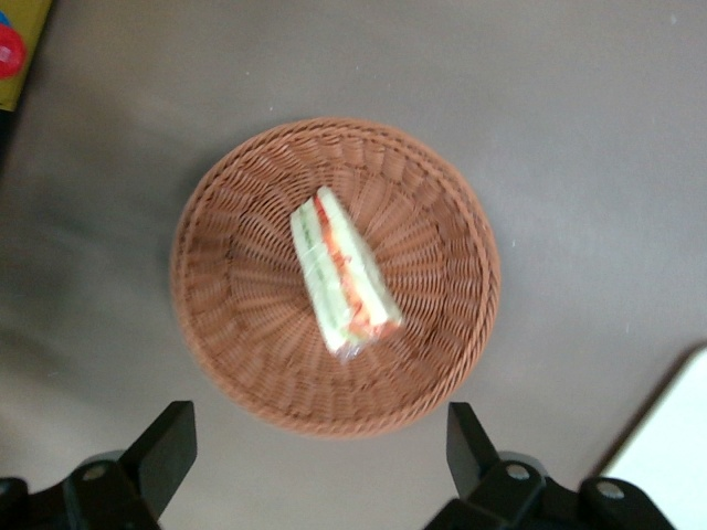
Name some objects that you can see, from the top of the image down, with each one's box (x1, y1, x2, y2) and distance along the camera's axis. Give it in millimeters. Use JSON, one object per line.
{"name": "brown wicker basket", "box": [171, 118, 500, 438], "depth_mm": 434}
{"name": "wrapped sandwich", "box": [291, 188, 402, 360], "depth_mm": 313}
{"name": "white board", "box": [602, 348, 707, 530], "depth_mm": 451}

